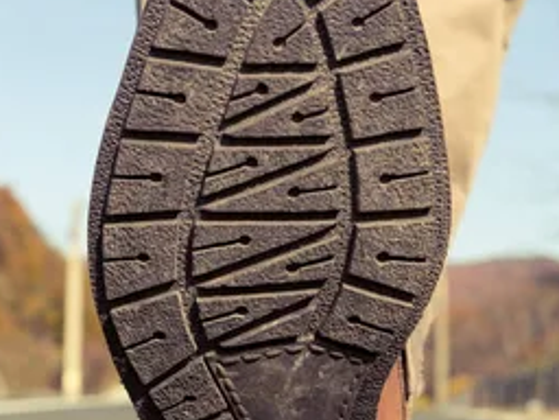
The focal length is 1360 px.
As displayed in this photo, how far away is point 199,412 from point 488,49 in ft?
1.72

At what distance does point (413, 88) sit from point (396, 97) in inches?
0.5

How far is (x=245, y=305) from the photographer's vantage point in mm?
950

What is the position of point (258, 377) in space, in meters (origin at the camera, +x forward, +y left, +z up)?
(0.97, 0.01, -0.12)

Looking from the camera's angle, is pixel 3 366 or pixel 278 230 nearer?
pixel 278 230

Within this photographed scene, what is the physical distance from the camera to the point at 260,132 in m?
0.95

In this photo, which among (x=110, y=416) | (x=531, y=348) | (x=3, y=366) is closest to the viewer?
(x=110, y=416)

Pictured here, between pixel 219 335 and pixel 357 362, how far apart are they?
105 millimetres

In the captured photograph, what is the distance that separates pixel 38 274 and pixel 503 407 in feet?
77.0

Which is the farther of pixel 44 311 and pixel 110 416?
pixel 44 311

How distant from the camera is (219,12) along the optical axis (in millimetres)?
932

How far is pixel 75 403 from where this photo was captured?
940 cm

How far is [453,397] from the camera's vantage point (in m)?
31.0

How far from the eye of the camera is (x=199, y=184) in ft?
3.07

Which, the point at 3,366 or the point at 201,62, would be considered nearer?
the point at 201,62

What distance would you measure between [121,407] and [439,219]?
26.5ft

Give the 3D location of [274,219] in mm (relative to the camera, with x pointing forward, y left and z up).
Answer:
(951, 4, -7)

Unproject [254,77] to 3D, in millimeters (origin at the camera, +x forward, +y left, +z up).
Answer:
(941, 17, 91)

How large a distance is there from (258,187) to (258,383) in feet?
0.46

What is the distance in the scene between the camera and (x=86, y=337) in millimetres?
44523

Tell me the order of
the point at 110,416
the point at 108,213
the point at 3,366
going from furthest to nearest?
the point at 3,366 > the point at 110,416 > the point at 108,213

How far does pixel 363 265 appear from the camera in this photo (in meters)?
0.96

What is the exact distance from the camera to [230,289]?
0.95 meters
